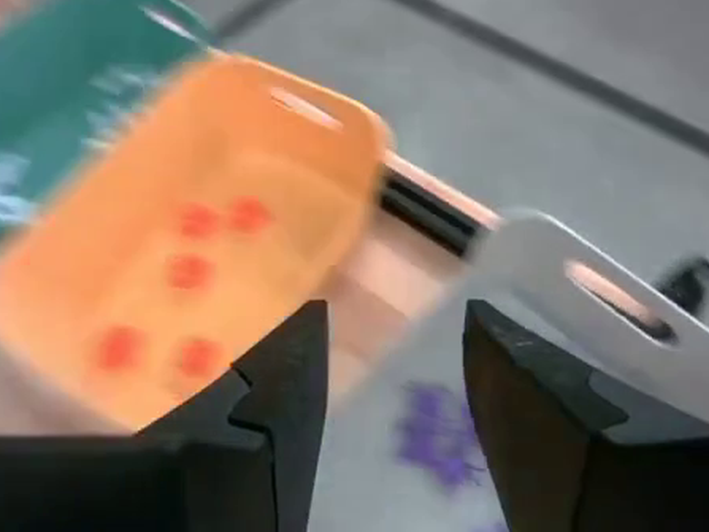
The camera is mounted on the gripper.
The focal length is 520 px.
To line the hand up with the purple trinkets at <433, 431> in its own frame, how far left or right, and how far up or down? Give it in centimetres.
Right 3.1 cm / down 13.7 cm.
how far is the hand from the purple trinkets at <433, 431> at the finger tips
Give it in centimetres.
Approximately 19.3 cm.
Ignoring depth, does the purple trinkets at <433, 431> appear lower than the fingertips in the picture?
Yes.
